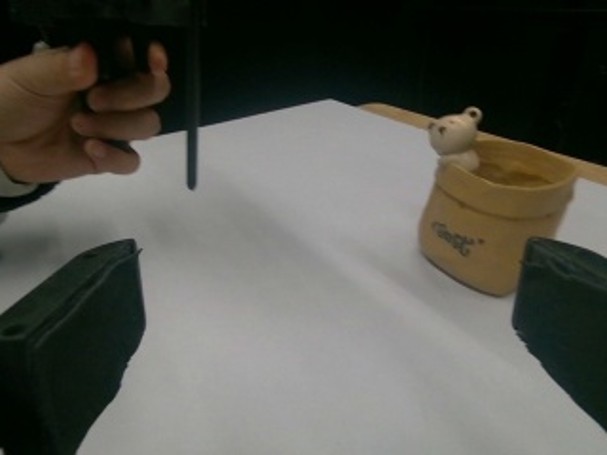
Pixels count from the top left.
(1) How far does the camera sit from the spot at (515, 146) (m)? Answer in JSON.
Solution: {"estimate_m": 0.278}
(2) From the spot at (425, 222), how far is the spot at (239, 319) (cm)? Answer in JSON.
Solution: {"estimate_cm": 14.1}
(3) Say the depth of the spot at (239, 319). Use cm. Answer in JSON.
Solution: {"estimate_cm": 25.5}
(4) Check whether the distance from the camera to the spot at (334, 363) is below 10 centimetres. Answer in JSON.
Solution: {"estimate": false}
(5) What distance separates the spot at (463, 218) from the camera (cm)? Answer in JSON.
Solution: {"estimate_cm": 25.3}
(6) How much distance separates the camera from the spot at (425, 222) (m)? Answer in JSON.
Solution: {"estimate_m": 0.287}
